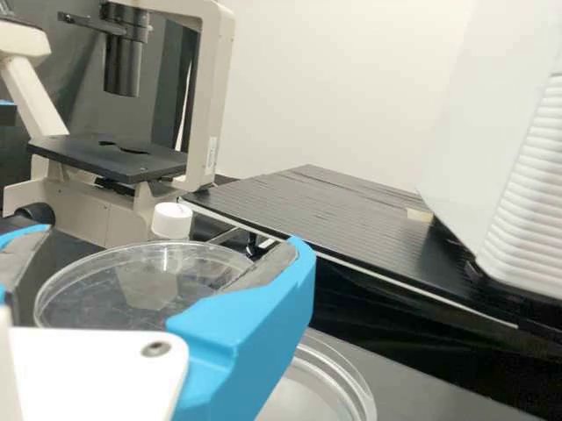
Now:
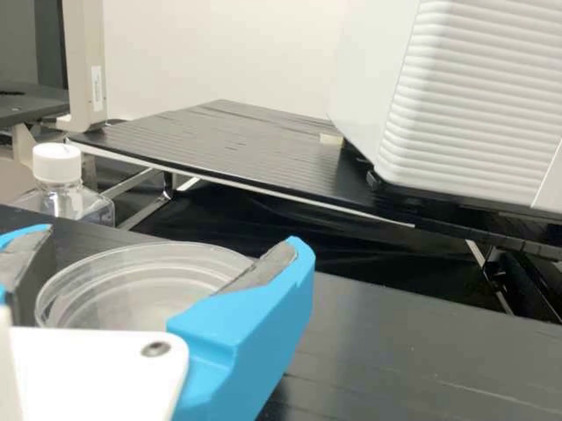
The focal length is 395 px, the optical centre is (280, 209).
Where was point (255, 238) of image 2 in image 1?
[332, 307]
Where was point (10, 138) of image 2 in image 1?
[132, 190]
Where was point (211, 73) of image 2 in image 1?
[302, 139]
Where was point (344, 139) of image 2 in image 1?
[434, 217]
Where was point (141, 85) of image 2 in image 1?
[238, 146]
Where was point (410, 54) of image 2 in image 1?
[526, 154]
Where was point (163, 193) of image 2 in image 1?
[246, 248]
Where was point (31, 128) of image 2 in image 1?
[151, 185]
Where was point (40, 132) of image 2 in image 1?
[157, 188]
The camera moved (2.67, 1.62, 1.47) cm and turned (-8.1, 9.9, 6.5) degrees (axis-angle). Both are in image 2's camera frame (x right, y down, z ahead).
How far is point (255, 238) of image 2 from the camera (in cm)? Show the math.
In image 1: (332, 307)
Lens distortion: small
Corrected for the turn = (332, 307) rotated by (8.1, -9.9, -6.5) degrees = (270, 246)
Shift in x = 270 − 255 = 15 px
Pixels from centre = 270 − 280 = -10 px
Depth = (focal length × move right − pixels from centre × move ahead) / shift = (395 × 2.67 − (-10) × 1.47) / 15 = (1054.65 − (-14.7)) / 15 = 1069.35 / 15 = 71.3 cm
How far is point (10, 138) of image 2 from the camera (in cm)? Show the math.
In image 1: (132, 190)
Lens distortion: small
Corrected for the turn = (132, 190) rotated by (8.1, -9.9, -6.5) degrees = (40, 152)
Shift in x = 40 − 10 = 30 px
Pixels from centre = 40 − 280 = -240 px
Depth = (focal length × move right − pixels from centre × move ahead) / shift = (395 × 2.67 − (-240) × 1.47) / 30 = (1054.65 − (-352.8)) / 30 = 1407.45 / 30 = 46.9 cm
